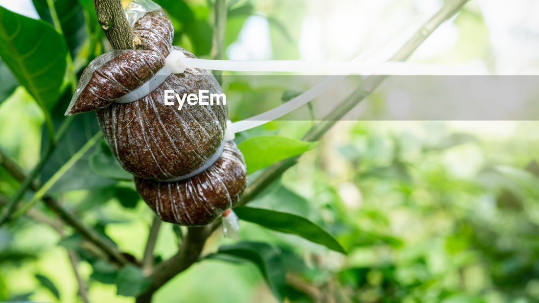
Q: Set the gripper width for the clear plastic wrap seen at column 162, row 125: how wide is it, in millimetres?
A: 49
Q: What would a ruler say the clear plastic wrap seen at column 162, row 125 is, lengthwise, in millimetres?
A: 91
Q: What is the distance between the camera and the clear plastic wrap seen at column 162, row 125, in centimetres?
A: 20.1
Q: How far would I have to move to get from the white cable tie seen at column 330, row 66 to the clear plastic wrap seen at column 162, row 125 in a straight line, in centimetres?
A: 7.7
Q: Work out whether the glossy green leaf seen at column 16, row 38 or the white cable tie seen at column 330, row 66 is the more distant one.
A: glossy green leaf
